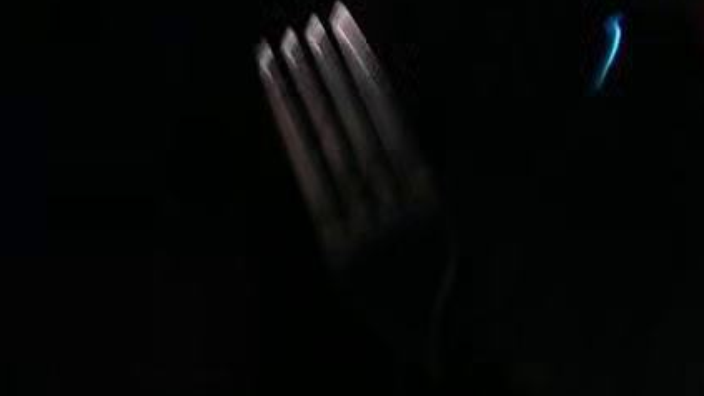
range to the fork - 114mm
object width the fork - 22mm
